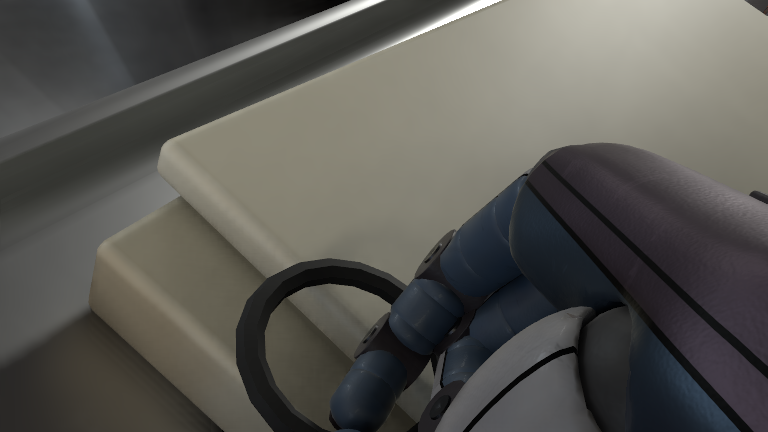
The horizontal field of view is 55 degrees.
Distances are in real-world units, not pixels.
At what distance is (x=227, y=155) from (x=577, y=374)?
153 mm

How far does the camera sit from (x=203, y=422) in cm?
20.2

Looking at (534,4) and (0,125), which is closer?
(0,125)

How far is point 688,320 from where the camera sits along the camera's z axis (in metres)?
0.07

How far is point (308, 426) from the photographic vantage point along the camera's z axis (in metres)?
0.14

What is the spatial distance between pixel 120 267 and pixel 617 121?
0.708ft

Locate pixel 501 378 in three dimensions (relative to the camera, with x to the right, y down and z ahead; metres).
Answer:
(0.013, 0.018, 0.080)

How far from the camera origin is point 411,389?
18.4cm

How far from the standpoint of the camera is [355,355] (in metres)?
0.15

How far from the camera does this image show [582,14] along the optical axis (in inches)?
14.77

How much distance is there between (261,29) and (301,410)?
30.0 centimetres

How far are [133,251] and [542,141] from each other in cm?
15.8

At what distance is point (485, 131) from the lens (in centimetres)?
26.9

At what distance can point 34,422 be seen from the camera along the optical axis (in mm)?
186

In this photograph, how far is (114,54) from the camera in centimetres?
36.8

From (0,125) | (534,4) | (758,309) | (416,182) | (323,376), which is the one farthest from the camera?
(534,4)

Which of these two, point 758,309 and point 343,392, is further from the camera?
point 343,392

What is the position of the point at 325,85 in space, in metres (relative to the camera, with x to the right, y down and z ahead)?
(-0.020, -0.045, 0.250)

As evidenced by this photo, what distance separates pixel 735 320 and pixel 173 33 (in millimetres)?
380

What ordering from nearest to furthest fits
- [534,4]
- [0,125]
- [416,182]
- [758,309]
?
[758,309], [416,182], [0,125], [534,4]

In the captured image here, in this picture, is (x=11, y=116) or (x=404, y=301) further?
(x=11, y=116)

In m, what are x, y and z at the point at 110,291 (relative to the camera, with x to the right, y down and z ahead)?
(-0.074, 0.020, 0.197)

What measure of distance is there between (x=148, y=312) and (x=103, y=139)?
74 mm
